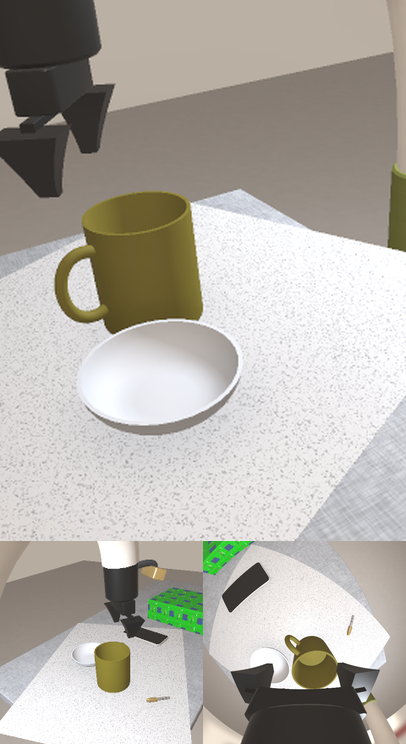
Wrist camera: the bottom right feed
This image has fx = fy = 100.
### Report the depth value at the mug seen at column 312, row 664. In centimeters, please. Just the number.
28

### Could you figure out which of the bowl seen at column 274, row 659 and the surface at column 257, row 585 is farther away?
bowl seen at column 274, row 659

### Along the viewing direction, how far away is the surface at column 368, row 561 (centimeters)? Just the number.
84

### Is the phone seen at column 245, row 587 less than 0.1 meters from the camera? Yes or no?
no

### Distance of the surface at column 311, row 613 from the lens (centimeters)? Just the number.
24

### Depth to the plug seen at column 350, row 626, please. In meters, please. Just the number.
0.24

